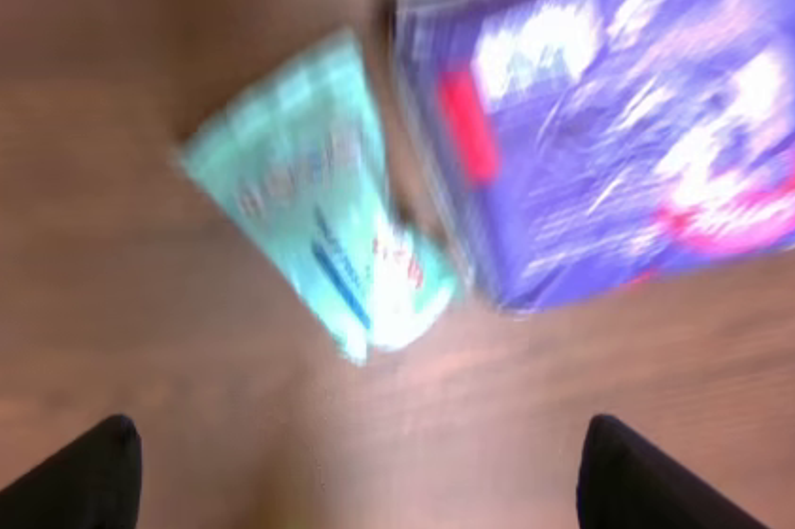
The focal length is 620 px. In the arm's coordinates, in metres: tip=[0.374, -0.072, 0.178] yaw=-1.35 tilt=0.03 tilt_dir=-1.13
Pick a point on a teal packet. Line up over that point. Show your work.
Teal packet: at (286, 157)
Spot straight below the gripper: (336, 131)
Error right in the picture ≈ -0.021 m
Error up in the picture ≈ -0.012 m
Picture right, in the arm's axes = (cos(yaw), sin(yaw)) = (cos(-1.35), sin(-1.35)) = (0.219, -0.976)
Picture up, in the arm's axes = (-sin(yaw), cos(yaw)) = (0.976, 0.219)
Move = error right × picture right + error up × picture up = -0.021 × (0.219, -0.976) + (-0.012) × (0.976, 0.219) = (-0.016, 0.018) m
New position = tip + move = (0.374, -0.072) + (-0.016, 0.018) = (0.358, -0.054) m
Distance to move = √((-0.016)² + 0.018²) = 0.024 m
Lined up already (within 0.02 m)? 0.024 ≥ 0.02, so no
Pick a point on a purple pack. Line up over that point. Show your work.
Purple pack: at (625, 87)
Spot straight below the gripper: (336, 131)
Error right in the picture ≈ 0.096 m
Error up in the picture ≈ 0.028 m
Picture right, in the arm's axes = (cos(yaw), sin(yaw)) = (cos(-1.35), sin(-1.35)) = (0.219, -0.976)
Picture up, in the arm's axes = (-sin(yaw), cos(yaw)) = (0.976, 0.219)
Move = error right × picture right + error up × picture up = 0.096 × (0.219, -0.976) + 0.028 × (0.976, 0.219) = (0.048, -0.088) m
New position = tip + move = (0.374, -0.072) + (0.048, -0.088) = (0.422, -0.160) m
Distance to move = √(0.048² + (-0.088)²) = 0.100 m
Lined up already (within 0.02 m)? 0.100 ≥ 0.02, so no
